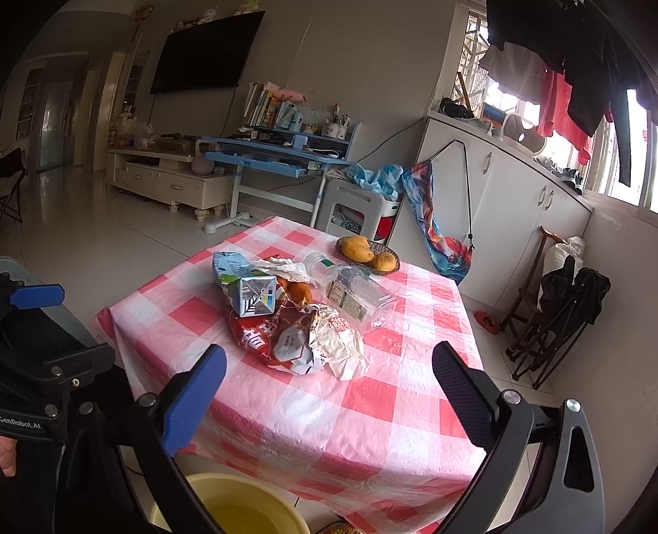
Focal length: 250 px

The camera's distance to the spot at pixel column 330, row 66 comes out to 1209 millimeters.
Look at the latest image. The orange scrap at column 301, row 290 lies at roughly 330 millimeters from the camera.
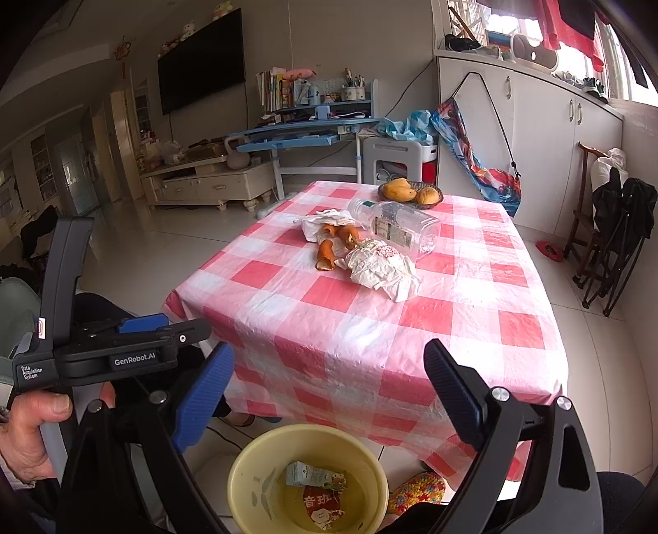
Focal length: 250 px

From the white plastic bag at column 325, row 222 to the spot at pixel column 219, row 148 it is 1622 millimeters.
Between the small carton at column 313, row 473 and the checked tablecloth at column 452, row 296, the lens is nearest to the checked tablecloth.
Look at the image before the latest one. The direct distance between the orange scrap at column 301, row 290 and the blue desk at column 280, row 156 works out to 990 millimeters.
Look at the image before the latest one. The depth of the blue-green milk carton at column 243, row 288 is 247 millimeters.
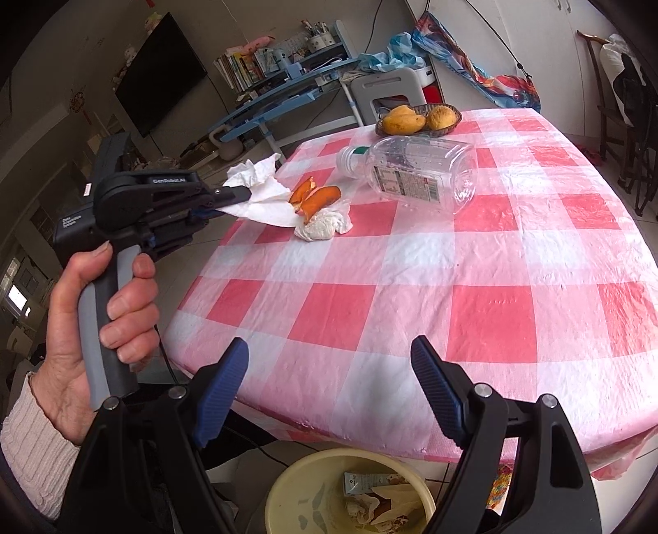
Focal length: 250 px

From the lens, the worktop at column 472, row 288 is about 145 millimeters away.
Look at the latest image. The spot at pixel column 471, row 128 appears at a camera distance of 286 millimeters.
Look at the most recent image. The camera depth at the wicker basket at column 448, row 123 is 286 millimeters.
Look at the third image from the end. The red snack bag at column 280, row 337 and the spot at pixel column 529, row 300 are 1397 millimeters apart.
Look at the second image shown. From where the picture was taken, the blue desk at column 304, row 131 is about 1141 millimeters away.
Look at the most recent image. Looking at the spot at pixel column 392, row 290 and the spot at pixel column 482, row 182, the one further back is the spot at pixel column 482, row 182.
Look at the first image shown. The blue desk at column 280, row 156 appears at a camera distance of 1100 millimeters.
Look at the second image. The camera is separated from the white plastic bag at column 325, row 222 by 364 millimeters.
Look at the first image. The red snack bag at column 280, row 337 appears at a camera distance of 249 millimeters.
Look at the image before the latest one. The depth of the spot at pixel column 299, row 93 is 1287 millimeters.
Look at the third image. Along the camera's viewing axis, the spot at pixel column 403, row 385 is 126 millimeters out.
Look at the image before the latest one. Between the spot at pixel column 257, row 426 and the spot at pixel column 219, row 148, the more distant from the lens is the spot at pixel column 219, row 148.
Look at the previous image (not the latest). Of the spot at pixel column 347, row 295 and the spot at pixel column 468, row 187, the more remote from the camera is the spot at pixel column 468, row 187.
